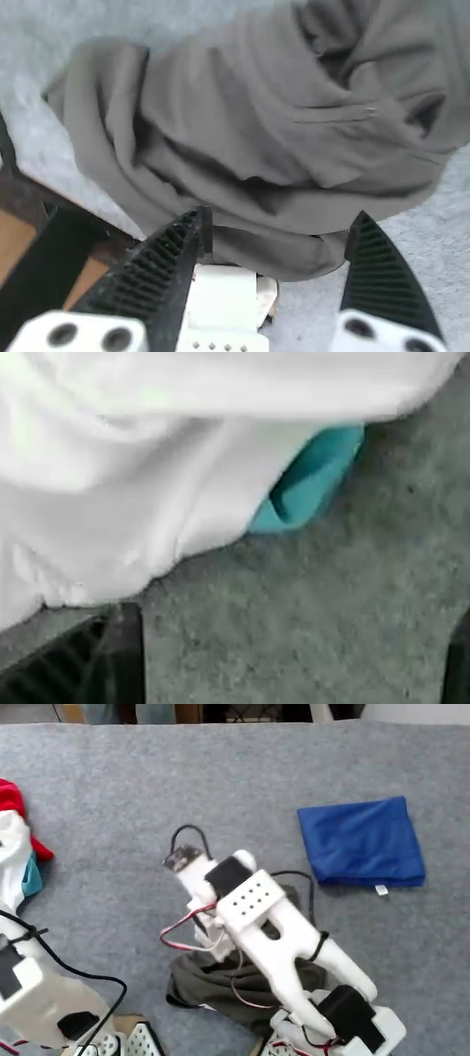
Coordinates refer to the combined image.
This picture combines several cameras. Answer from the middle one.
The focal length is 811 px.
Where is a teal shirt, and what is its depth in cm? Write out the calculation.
Position in the image: (313, 474)
Endpoints: (290, 467), (330, 497)
Apparent span = √((330 - 290)² + (497 - 467)²) = 50 px
Actual span ≈ 1.5 cm
Distance from the camera = focal length × actual span / apparent span = 811 × 1.5 / 50 = 24.3 cm
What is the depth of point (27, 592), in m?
0.258
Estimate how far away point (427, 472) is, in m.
0.270
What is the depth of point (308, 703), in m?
0.275
